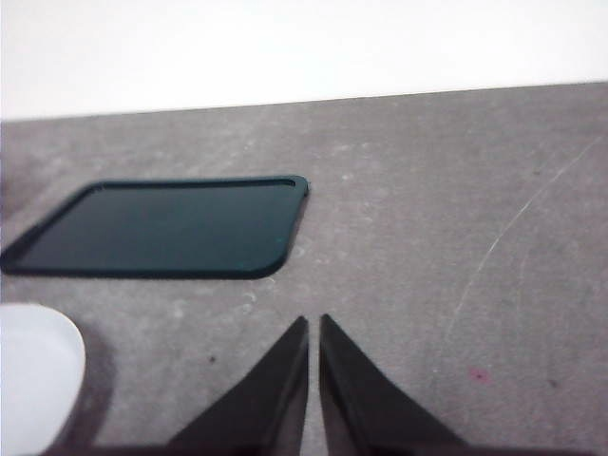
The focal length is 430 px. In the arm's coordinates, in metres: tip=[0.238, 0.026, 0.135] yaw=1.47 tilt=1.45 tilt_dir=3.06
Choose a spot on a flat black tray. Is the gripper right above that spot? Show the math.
Flat black tray: pixel (162, 228)
Where the gripper would land: below the image
Gap right in the image ≈ -0.157 m
Gap up in the image ≈ 0.261 m
Image right, in the arm's axes = (cos(yaw), sin(yaw)) = (cos(1.47), sin(1.47)) = (0.101, 0.995)
Image up, in the arm's axes = (-sin(yaw), cos(yaw)) = (-0.995, 0.101)
Move = gap right × image right + gap up × image up = -0.157 × (0.101, 0.995) + 0.261 × (-0.995, 0.101) = (-0.276, -0.130) m
New position = tip + move = (0.238, 0.026) + (-0.276, -0.130) = (-0.038, -0.104) m
Length of the move = √((-0.276)² + (-0.130)²) = 0.305 m
Lined up (within 0.02 m)? 0.305 ≥ 0.02, so no
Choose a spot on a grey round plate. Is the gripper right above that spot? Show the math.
Grey round plate: pixel (34, 375)
Where the gripper would land: below the image
Gap right in the image ≈ -0.194 m
Gap up in the image ≈ 0.099 m
Image right, in the arm's axes = (cos(yaw), sin(yaw)) = (cos(1.47), sin(1.47)) = (0.101, 0.995)
Image up, in the arm's axes = (-sin(yaw), cos(yaw)) = (-0.995, 0.101)
Move = gap right × image right + gap up × image up = -0.194 × (0.101, 0.995) + 0.099 × (-0.995, 0.101) = (-0.118, -0.183) m
New position = tip + move = (0.238, 0.026) + (-0.118, -0.183) = (0.120, -0.157) m
Length of the move = √((-0.118)² + (-0.183)²) = 0.218 m
Lined up (within 0.02 m)? 0.218 ≥ 0.02, so no
